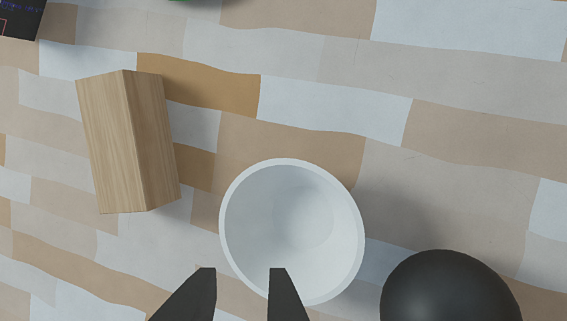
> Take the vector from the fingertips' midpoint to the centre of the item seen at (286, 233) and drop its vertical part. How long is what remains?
About 0.022 meters
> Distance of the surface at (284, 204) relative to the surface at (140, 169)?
About 0.095 meters
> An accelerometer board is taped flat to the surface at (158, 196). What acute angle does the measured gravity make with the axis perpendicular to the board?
About 90 deg
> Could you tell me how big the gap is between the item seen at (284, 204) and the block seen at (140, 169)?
About 0.053 meters
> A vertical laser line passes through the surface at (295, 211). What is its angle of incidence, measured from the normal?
About 0 deg
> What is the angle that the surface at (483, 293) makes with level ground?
About 51 deg
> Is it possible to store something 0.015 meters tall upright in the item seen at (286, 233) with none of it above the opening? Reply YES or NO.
YES
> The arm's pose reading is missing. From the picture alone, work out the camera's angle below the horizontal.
About 70 deg
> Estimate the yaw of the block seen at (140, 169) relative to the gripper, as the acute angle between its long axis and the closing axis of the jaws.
About 81 deg
